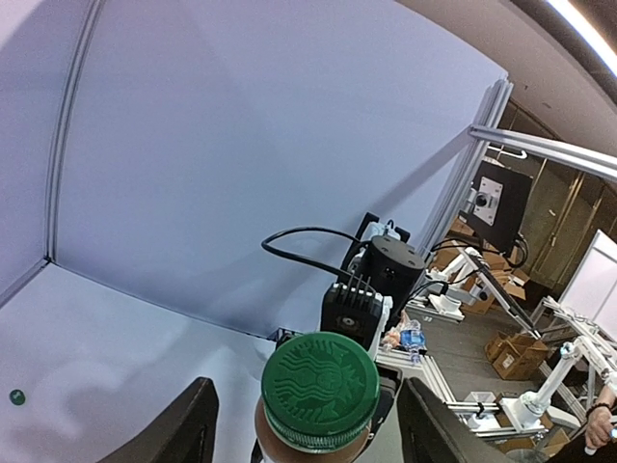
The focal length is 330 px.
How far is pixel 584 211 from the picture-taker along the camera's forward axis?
385.9 cm

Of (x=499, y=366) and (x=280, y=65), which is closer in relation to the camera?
(x=280, y=65)

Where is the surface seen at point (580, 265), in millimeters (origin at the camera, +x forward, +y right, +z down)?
(2660, 2956, 419)

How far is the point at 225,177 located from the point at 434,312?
111.6 centimetres

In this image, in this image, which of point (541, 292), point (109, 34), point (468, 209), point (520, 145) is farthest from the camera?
point (541, 292)

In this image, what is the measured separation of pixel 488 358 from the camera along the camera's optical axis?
9.205ft

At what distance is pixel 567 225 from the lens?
3.90m

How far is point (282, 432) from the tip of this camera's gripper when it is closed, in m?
0.02

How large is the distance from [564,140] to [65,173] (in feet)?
17.44

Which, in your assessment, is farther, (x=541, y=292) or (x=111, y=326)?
(x=541, y=292)

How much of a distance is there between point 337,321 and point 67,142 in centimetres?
85.4

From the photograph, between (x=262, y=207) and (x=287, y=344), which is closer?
(x=287, y=344)

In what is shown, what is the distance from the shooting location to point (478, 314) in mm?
3772

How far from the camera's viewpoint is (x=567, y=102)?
8.578 ft

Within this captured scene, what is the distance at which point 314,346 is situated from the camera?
0.10 m

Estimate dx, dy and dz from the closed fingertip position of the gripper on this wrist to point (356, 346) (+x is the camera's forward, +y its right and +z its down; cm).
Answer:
(1.1, 1.6, -1.3)

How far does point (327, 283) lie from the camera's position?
0.88 m

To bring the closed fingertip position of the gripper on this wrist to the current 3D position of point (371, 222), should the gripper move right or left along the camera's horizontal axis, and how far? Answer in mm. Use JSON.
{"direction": "right", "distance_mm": 115}

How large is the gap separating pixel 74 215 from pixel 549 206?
5125 mm

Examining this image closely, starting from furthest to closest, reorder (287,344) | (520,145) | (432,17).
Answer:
(432,17)
(520,145)
(287,344)

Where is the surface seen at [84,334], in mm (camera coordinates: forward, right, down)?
(600, -503, 243)

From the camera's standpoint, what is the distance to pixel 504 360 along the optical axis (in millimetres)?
2603

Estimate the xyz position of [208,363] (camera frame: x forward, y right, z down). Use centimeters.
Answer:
(70.7, -23.0, 32.2)

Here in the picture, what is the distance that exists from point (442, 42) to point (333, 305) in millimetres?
766

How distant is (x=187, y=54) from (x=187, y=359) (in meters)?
0.70

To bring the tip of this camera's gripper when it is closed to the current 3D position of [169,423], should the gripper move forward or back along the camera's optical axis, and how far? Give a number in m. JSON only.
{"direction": "back", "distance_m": 0.031}

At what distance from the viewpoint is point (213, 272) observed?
2.757ft
